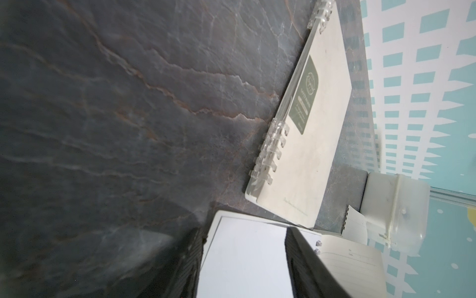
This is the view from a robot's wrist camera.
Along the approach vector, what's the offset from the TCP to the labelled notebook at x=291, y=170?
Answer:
About 6.1 cm.
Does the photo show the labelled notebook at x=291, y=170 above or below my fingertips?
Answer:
Above.
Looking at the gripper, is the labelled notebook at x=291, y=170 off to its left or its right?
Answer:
Right.
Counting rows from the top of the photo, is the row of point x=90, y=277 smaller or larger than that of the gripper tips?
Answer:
Larger.
